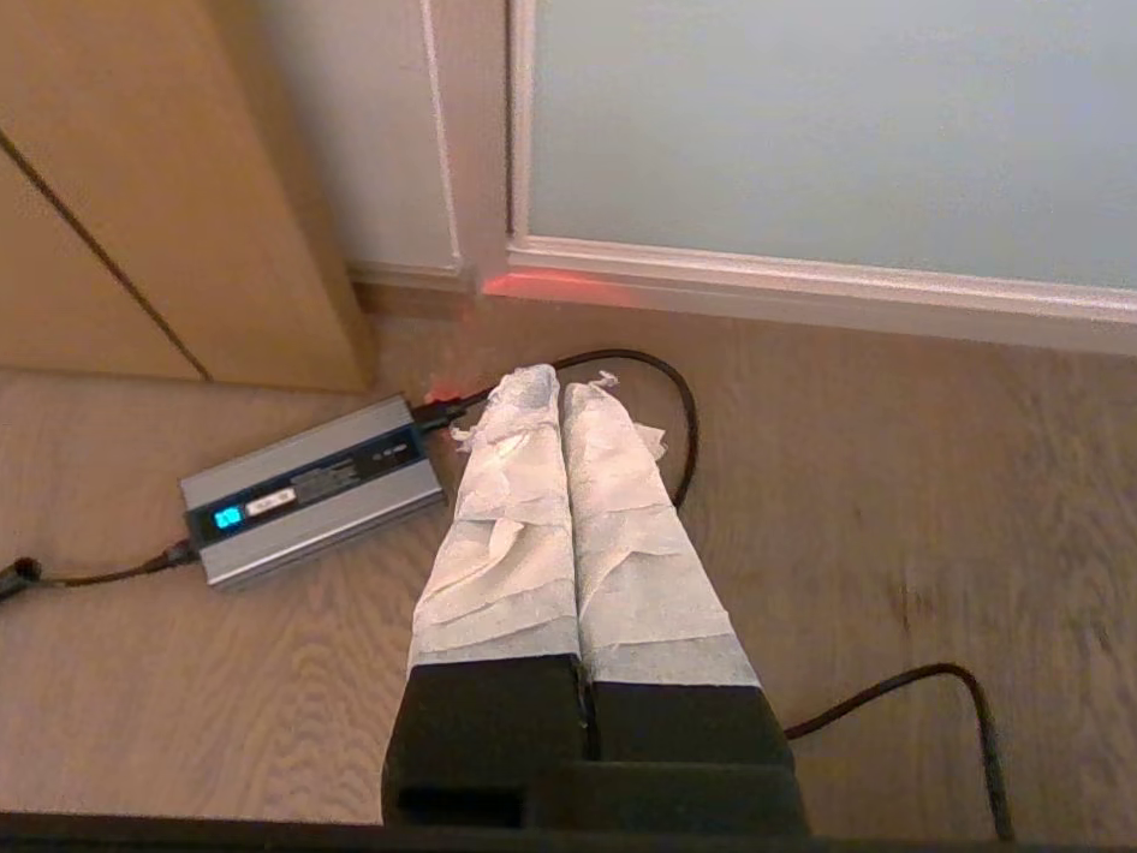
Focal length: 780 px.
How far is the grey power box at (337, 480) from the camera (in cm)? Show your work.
Physical size ≈ 22.0 cm
Edges: (191, 539), (423, 446)
Size in the image = sqrt((423 - 191)^2 + (539 - 446)^2) = 250 px
Distance = focal length * physical size / size in the image = 780 * 22.0 / 250 = 68.6 cm
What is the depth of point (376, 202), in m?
0.681
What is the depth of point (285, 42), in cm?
52.0
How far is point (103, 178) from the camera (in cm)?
48.1
